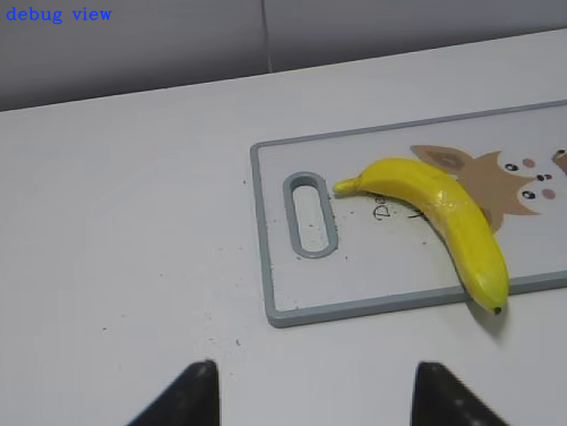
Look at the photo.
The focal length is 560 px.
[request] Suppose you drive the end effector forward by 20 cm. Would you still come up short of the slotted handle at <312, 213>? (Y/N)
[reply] Y
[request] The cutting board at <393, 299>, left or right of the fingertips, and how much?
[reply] 6.6 cm right
